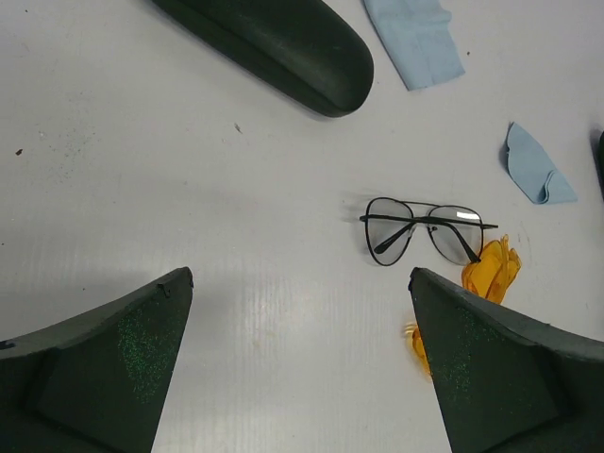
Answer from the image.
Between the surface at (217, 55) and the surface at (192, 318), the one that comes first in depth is the surface at (192, 318).
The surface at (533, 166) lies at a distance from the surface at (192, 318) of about 38.8 cm.
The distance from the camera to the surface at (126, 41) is 20.8 cm.
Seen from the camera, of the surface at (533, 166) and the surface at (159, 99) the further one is the surface at (533, 166).
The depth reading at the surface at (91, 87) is 19.5 cm.
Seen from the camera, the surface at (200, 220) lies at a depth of 21.3 cm.
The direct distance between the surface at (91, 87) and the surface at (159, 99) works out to 3.5 cm.
